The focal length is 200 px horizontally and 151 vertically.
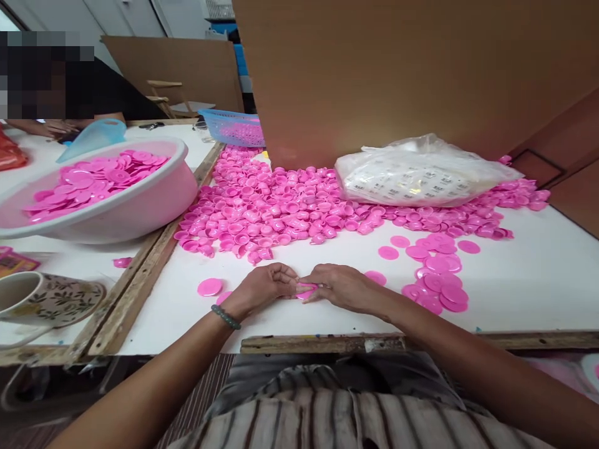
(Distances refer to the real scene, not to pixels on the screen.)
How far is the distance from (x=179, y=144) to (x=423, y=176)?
0.499m

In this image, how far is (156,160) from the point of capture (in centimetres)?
51.2

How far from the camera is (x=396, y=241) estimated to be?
420mm

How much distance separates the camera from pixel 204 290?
32.9 centimetres

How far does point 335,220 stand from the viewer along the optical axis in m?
0.412

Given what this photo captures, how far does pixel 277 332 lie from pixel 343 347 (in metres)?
0.102

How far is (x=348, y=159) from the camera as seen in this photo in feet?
1.465

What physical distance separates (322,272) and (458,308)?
242 mm

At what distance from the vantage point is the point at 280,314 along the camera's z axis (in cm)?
31.0

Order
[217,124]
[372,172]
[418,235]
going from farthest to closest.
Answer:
[217,124], [418,235], [372,172]

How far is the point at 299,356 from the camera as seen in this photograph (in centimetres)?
33.5

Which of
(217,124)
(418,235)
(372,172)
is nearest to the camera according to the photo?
(372,172)

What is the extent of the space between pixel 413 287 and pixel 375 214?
206 millimetres

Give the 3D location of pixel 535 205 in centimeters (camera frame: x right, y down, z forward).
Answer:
(59.3, -6.3, 49.1)

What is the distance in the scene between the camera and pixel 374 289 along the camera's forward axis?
0.250 meters

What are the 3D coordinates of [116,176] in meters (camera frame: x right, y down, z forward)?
(-0.426, -0.149, 0.452)

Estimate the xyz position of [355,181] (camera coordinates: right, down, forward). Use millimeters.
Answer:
(115, -116, 397)

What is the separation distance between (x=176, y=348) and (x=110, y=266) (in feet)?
1.037

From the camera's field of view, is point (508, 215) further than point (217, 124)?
No

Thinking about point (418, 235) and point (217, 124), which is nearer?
point (418, 235)

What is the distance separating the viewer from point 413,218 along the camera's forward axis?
1.437 ft

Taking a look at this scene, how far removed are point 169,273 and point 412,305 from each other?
403 mm
